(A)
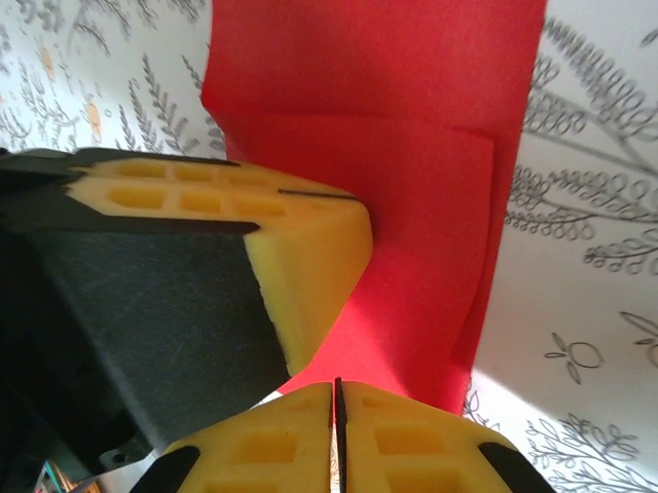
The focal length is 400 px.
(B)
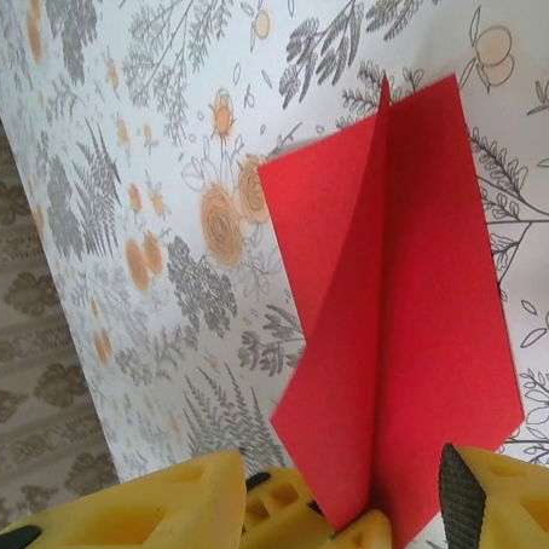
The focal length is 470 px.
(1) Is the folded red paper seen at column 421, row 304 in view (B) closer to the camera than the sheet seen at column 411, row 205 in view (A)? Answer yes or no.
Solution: No
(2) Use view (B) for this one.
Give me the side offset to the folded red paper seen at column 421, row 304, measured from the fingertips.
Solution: 0.025 meters right
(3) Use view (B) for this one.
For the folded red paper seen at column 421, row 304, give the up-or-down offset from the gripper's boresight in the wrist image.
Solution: 0.005 meters up
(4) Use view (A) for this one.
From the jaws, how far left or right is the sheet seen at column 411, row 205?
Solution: 0.018 meters right
